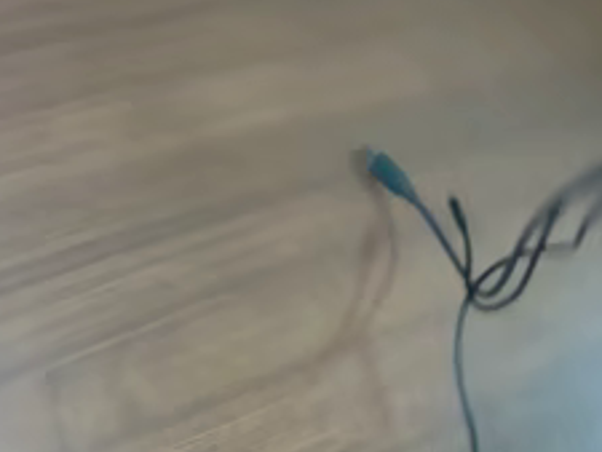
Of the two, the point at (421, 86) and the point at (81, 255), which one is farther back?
the point at (421, 86)
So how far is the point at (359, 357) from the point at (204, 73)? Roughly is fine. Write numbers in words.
twenty centimetres
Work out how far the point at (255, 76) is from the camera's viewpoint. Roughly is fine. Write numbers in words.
fifty-eight centimetres
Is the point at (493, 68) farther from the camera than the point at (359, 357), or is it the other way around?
the point at (493, 68)
